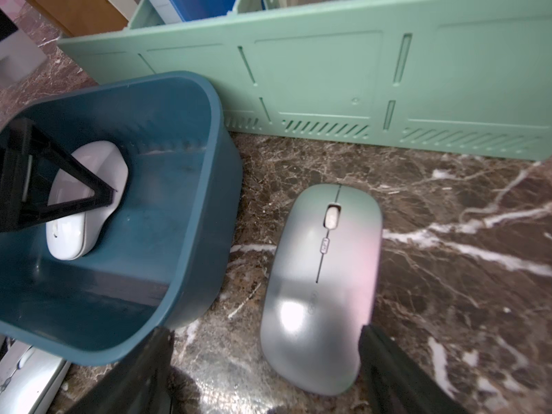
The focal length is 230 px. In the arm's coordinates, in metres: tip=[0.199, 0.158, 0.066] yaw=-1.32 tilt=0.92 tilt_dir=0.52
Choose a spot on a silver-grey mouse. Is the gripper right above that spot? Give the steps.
Silver-grey mouse: at (23, 383)
Going straight down, the gripper lands at: (284, 334)
Offset right in the image ≈ -0.197 m
Offset up in the image ≈ -0.034 m
Image right, in the arm's axes = (cos(yaw), sin(yaw)) = (cos(-1.32), sin(-1.32)) = (0.248, -0.969)
Image up, in the arm's axes = (-sin(yaw), cos(yaw)) = (0.969, 0.248)
Move = offset right · image right + offset up · image up = -0.197 · (0.248, -0.969) + (-0.034) · (0.969, 0.248) = (-0.082, 0.182) m
Target = tip + move = (0.199, 0.158) + (-0.082, 0.182) = (0.117, 0.340) m
Length of the move = √((-0.082)² + 0.182²) = 0.200 m
Lined up (within 0.02 m)? 0.200 ≥ 0.02, so no
